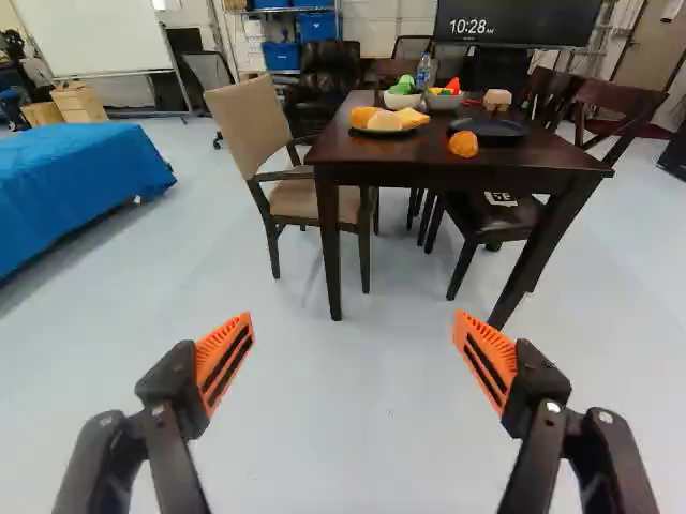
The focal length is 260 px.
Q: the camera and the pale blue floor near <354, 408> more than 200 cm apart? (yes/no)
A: no
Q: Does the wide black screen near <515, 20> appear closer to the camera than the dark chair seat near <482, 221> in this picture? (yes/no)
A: no
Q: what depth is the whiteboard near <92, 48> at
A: 344.1 cm
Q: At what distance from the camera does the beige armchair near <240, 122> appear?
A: 85.6 cm
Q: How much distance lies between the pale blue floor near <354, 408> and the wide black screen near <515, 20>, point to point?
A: 431.5 cm
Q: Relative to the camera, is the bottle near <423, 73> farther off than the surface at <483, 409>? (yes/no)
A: yes
